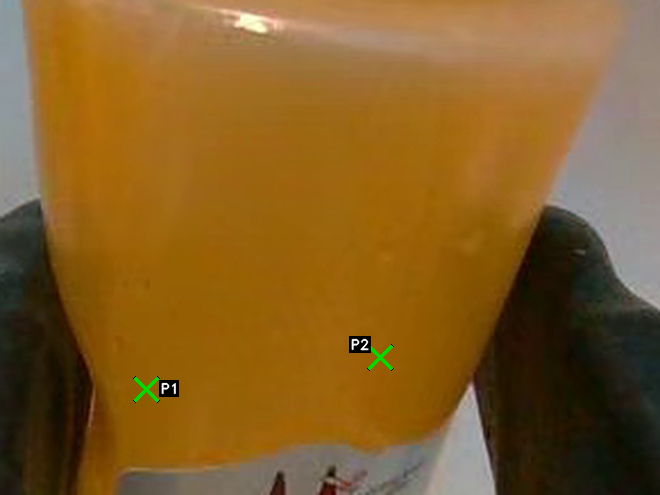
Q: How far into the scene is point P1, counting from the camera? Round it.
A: 7 cm.
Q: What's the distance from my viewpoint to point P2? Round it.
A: 7 cm.
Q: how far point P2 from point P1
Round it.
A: 2 cm.
